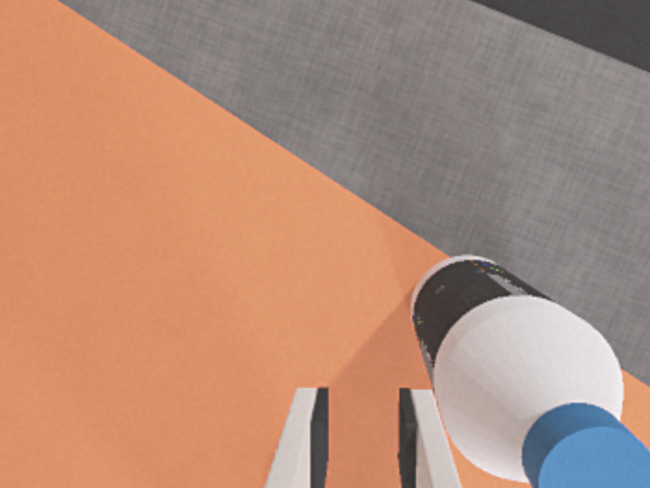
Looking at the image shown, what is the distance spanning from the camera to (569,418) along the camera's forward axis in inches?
4.76

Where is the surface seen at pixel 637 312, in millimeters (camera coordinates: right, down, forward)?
(182, 40, 267)

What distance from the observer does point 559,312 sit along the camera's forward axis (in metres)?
0.16

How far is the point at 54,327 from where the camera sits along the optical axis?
29.7 centimetres

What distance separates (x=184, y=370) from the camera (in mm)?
294

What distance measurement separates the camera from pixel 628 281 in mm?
265

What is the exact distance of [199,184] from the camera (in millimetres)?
278

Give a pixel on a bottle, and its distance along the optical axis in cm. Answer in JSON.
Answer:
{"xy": [532, 394], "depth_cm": 13.7}

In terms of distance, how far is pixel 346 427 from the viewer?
0.29m

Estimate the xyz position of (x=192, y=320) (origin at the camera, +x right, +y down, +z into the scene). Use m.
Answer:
(-0.076, 0.044, 0.289)

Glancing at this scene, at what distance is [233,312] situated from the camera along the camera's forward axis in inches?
11.29
